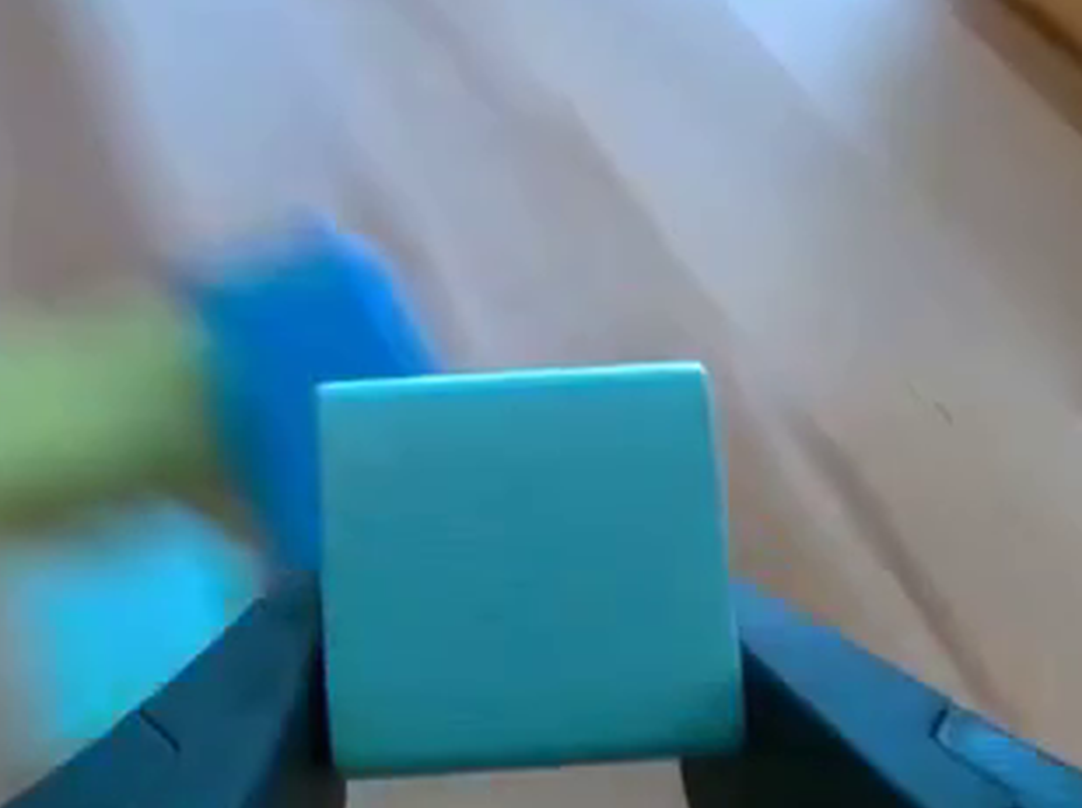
For a two-finger grasp, how wide is the small teal cube-shaped block located at (526, 603)? No need to be exact. Write numbers in words.

three centimetres

